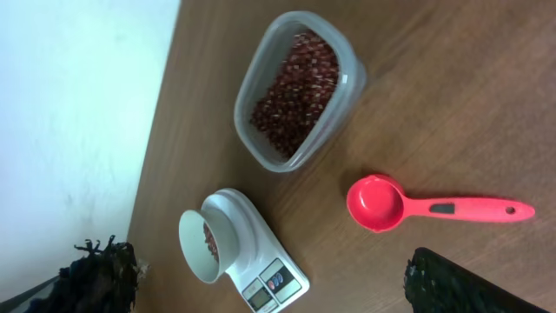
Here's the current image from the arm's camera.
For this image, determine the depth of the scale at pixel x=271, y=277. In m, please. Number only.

0.440

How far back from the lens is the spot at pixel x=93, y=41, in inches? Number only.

19.6

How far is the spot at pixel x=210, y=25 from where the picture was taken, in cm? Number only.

48.5

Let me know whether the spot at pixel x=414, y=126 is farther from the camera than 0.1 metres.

yes

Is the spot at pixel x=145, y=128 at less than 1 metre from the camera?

yes

